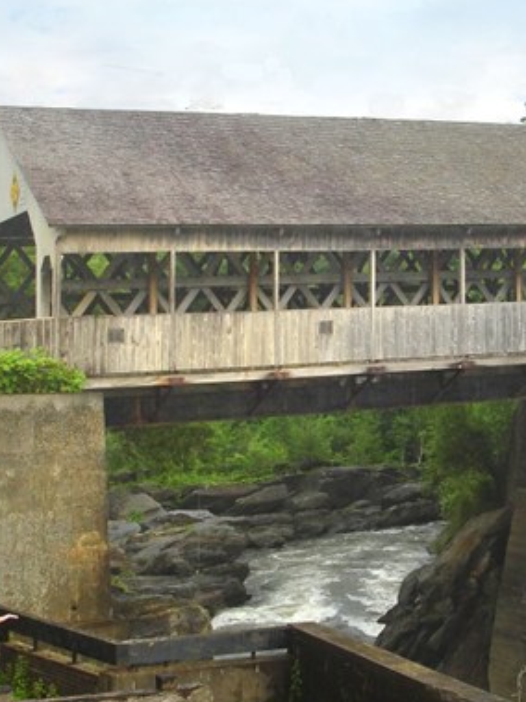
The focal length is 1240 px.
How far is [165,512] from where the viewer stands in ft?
135

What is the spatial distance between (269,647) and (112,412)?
6.90 meters

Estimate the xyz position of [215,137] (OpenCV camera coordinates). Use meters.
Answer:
(-0.83, -3.76, 21.81)

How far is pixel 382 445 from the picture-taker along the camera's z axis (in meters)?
49.7

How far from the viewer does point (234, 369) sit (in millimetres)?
18911

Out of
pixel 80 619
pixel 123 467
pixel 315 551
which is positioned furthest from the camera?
pixel 123 467

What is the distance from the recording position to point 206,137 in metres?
21.7

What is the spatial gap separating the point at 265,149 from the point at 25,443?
26.8ft

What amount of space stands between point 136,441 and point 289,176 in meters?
21.9

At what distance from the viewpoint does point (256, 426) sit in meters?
55.2

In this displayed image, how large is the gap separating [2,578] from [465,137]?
14.0 metres

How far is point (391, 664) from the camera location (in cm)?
1145

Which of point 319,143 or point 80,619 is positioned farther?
point 319,143

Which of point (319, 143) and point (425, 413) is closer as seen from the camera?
point (319, 143)

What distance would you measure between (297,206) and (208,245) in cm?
187

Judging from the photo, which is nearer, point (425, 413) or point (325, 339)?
point (325, 339)

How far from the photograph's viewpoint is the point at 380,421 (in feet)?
167

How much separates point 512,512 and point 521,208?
25.7ft

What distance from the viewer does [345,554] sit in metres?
36.1

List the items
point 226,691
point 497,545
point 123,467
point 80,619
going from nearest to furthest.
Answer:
1. point 226,691
2. point 80,619
3. point 497,545
4. point 123,467

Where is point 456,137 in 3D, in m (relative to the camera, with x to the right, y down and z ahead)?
(3.94, -4.34, 25.01)

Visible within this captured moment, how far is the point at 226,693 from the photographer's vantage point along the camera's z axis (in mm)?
12750

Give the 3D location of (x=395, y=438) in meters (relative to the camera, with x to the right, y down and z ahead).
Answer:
(5.30, 3.48, 49.40)
